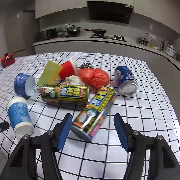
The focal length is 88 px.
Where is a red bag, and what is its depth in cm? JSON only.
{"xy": [94, 77], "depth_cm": 25.6}
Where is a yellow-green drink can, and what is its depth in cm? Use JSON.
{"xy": [94, 112], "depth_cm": 16.4}
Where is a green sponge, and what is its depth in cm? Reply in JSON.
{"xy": [50, 74], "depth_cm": 25.4}
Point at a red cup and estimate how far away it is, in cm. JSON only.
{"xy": [68, 69], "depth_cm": 29.1}
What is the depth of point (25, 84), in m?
0.212
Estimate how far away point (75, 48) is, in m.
1.545
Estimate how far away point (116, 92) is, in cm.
27.4
